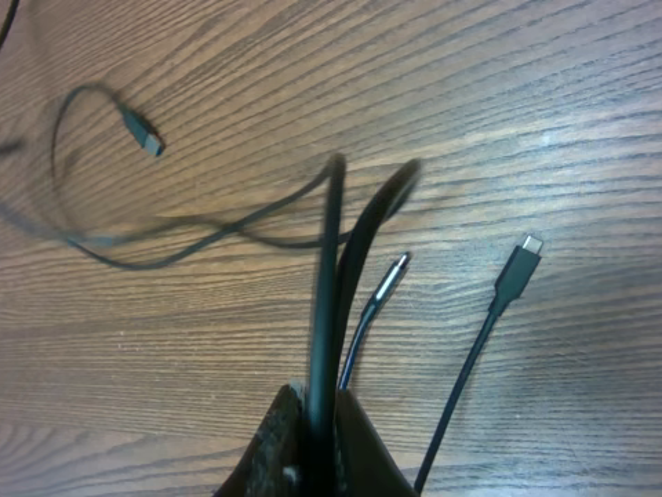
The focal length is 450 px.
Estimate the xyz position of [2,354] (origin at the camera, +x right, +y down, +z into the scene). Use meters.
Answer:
(-0.321, 0.103, 0.431)

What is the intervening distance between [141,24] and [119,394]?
28.5 cm

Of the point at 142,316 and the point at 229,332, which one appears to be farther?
the point at 142,316

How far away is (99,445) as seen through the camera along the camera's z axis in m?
0.369

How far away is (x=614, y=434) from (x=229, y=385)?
22.2cm

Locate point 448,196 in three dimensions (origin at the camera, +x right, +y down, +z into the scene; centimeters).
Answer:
(6.1, -2.7, 23.1)

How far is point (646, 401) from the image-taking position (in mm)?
197

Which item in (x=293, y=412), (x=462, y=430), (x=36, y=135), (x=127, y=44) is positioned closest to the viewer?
(x=293, y=412)

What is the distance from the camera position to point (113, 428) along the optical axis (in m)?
0.361

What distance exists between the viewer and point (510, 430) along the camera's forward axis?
223 mm

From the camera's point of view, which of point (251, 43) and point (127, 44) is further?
point (127, 44)

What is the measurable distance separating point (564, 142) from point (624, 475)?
154mm

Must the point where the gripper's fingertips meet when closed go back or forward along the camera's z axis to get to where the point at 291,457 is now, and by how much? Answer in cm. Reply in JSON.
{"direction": "back", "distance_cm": 2.9}

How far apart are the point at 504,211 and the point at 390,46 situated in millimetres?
108

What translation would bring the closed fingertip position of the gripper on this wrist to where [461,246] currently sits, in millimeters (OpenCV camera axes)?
(68, -36, 135)

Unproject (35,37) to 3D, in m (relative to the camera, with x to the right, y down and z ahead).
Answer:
(-0.259, -0.184, 0.386)

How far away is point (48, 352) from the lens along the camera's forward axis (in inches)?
15.61

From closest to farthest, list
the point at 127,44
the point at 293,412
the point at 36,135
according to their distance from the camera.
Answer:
1. the point at 293,412
2. the point at 127,44
3. the point at 36,135

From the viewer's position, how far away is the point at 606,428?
0.670ft

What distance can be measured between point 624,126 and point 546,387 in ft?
0.408

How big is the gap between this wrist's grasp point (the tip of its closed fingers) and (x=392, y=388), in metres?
0.166

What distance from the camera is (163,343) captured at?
1.084 ft

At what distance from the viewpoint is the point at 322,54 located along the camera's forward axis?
26.1 cm

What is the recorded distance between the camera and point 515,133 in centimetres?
21.6

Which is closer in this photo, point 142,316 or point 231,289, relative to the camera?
point 231,289

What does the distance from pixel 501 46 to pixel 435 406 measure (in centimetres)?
18.7

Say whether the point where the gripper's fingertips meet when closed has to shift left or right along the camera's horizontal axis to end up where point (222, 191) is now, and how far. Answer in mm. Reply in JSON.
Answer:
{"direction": "left", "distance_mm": 72}
